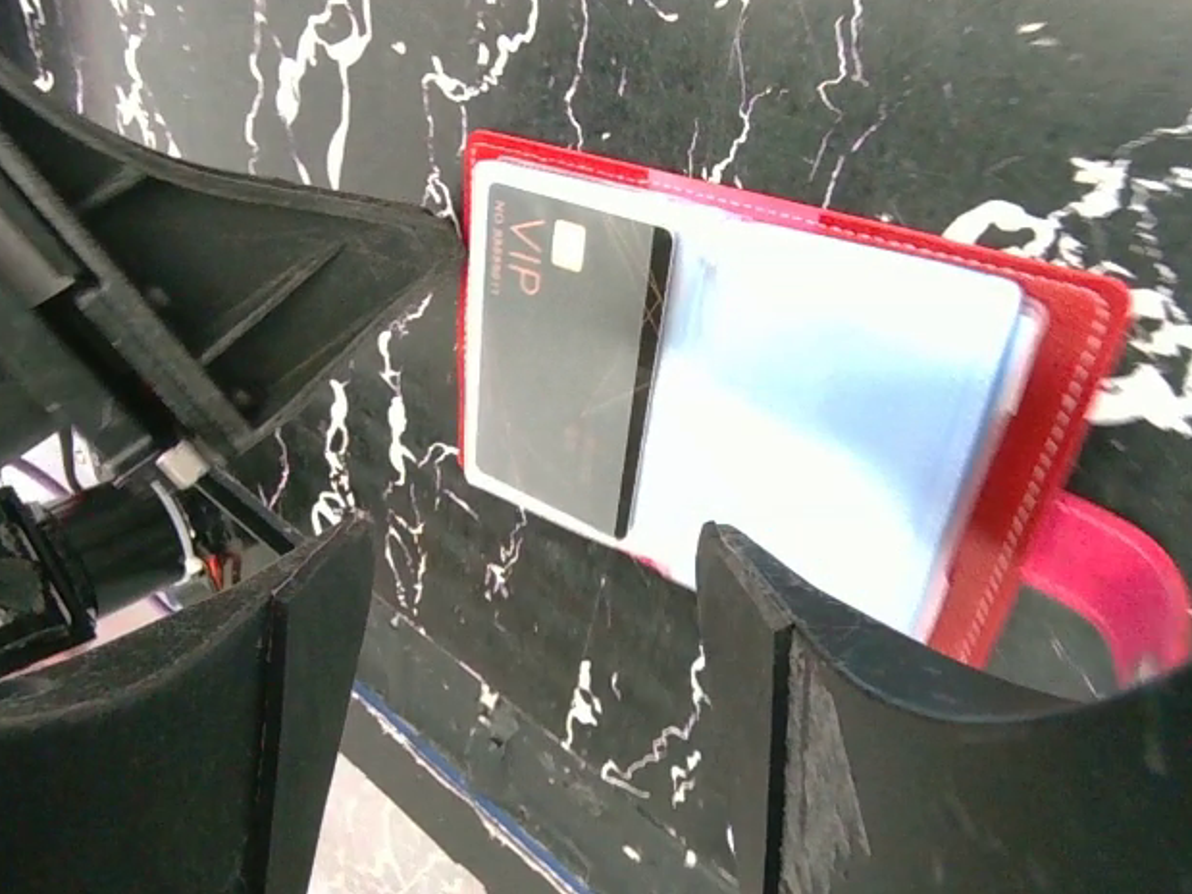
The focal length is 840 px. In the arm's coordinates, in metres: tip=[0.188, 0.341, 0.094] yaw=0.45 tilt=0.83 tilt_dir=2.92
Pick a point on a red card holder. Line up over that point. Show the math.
Red card holder: at (1079, 299)
Where the gripper would land: (716, 437)
Gap right in the image ≈ 0.067 m
Gap up in the image ≈ 0.041 m
Image right, in the arm's axes = (cos(yaw), sin(yaw)) = (cos(0.45), sin(0.45)) = (0.900, 0.435)
Image up, in the arm's axes = (-sin(yaw), cos(yaw)) = (-0.435, 0.900)
Move = gap right × image right + gap up × image up = 0.067 × (0.900, 0.435) + 0.041 × (-0.435, 0.900) = (0.042, 0.066) m
New position = tip + move = (0.188, 0.341) + (0.042, 0.066) = (0.230, 0.407) m
Distance to move = √(0.042² + 0.066²) = 0.078 m
Lined up before the move (within 0.02 m)? 0.078 ≥ 0.02, so no
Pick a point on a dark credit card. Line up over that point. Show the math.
Dark credit card: at (574, 270)
Where the gripper would land: (716, 437)
Gap right in the image ≈ -0.040 m
Gap up in the image ≈ 0.035 m
Image right, in the arm's axes = (cos(yaw), sin(yaw)) = (cos(0.45), sin(0.45)) = (0.900, 0.435)
Image up, in the arm's axes = (-sin(yaw), cos(yaw)) = (-0.435, 0.900)
Move = gap right × image right + gap up × image up = -0.040 × (0.900, 0.435) + 0.035 × (-0.435, 0.900) = (-0.051, 0.014) m
New position = tip + move = (0.188, 0.341) + (-0.051, 0.014) = (0.137, 0.355) m
Distance to move = √((-0.051)² + 0.014²) = 0.053 m
Lined up before the move (within 0.02 m)? 0.053 ≥ 0.02, so no
